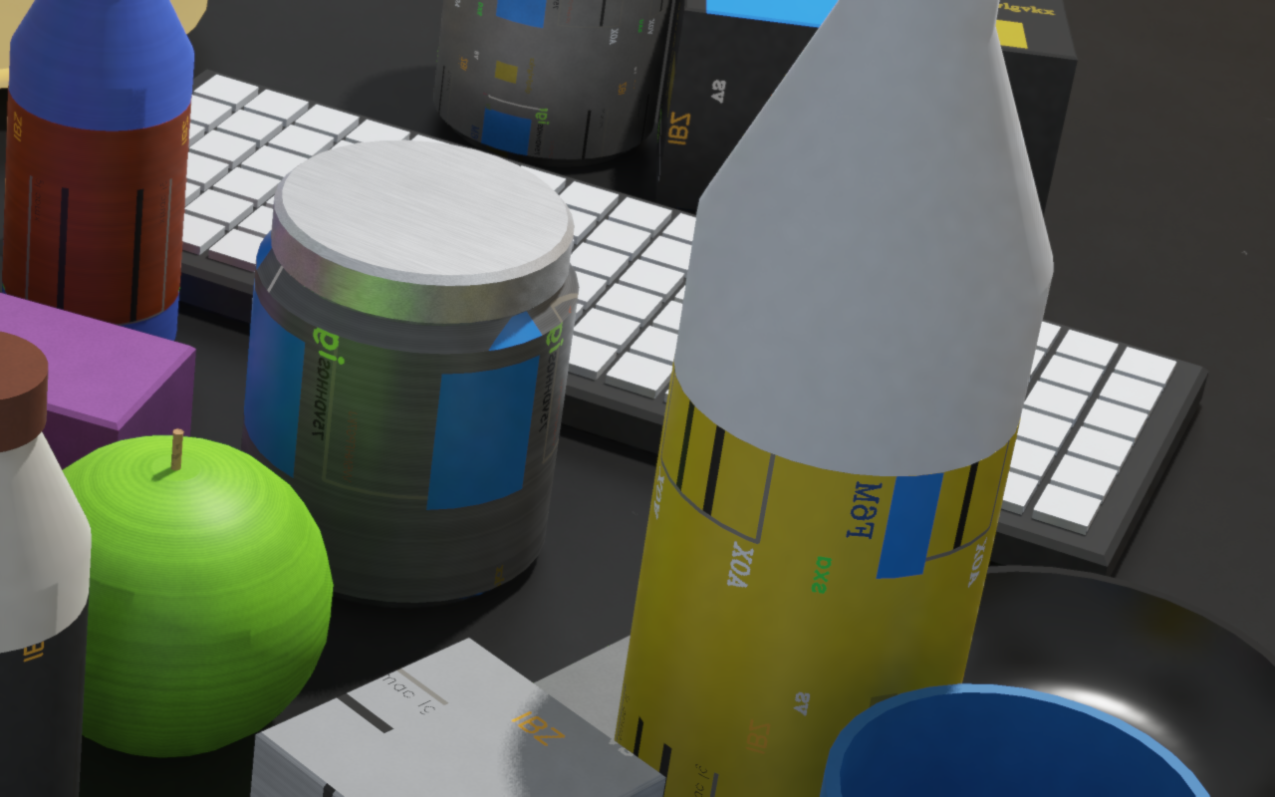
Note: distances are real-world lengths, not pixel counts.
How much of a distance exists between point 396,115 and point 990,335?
1.641 ft

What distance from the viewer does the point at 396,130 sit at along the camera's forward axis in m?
1.068

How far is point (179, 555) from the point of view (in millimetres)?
748

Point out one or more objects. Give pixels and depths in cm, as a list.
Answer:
- jar (413, 364): 81.2 cm

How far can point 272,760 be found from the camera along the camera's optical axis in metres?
0.656

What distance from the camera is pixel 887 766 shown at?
67.5 centimetres

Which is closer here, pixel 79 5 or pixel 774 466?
pixel 774 466

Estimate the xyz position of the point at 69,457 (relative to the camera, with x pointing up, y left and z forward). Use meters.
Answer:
(-0.016, 0.154, 0.862)

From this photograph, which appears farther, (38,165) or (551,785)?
(38,165)

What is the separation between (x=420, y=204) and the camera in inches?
32.96

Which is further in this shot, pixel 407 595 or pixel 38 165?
pixel 38 165

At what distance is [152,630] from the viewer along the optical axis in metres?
0.745

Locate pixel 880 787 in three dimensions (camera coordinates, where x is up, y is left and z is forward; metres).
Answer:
(-0.083, -0.051, 0.677)

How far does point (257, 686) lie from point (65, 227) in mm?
211

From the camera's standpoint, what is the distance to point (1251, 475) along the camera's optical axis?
0.978 metres

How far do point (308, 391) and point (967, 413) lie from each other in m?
0.227

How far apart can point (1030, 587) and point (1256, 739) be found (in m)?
0.074

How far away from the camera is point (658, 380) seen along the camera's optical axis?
94.7 cm
